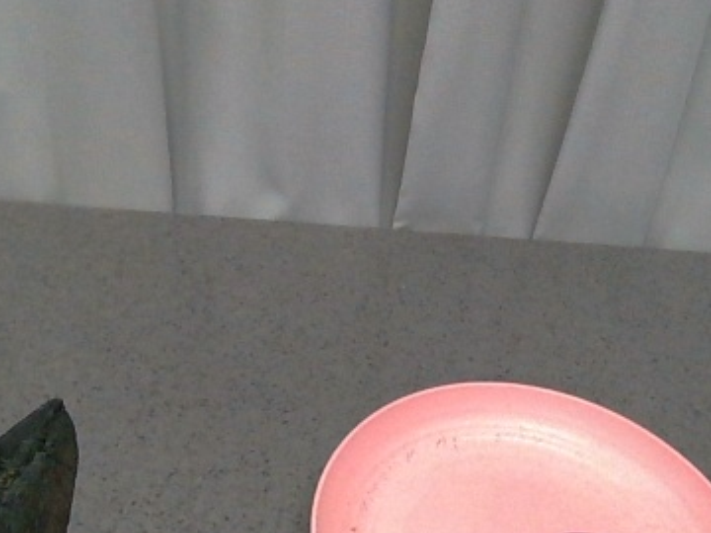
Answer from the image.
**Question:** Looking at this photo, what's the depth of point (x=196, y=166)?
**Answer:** 691 millimeters

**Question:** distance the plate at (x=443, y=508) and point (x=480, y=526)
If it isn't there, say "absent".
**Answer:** 22 millimeters

